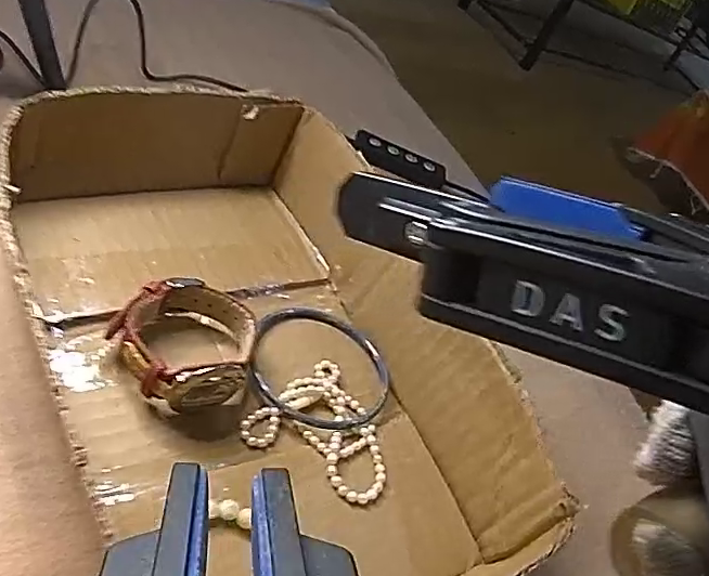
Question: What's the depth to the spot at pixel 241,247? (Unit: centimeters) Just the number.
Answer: 34.2

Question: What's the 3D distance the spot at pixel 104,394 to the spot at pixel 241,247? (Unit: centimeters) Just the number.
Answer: 11.6

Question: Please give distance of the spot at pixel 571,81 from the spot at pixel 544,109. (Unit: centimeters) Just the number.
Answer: 36.1

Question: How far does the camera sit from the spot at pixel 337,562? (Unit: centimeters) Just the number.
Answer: 9.2

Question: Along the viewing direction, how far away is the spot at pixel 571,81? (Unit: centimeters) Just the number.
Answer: 188.8

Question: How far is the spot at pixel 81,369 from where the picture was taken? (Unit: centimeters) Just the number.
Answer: 25.8

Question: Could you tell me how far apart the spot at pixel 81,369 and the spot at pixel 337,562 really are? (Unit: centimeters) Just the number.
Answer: 19.9

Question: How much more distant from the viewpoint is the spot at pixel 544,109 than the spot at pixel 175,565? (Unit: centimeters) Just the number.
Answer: 153.9

